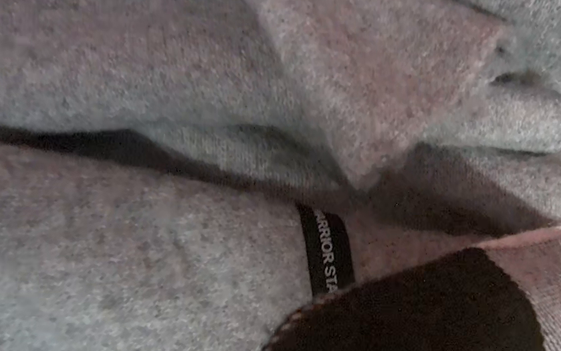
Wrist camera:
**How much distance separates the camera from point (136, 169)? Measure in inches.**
The camera is 7.6 inches from point (136, 169).

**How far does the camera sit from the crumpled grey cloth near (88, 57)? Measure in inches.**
Roughly 7.1 inches from the viewpoint.

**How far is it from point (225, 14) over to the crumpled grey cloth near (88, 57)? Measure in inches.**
2.0 inches or so.

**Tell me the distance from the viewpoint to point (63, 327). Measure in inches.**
I'd say 7.1 inches.

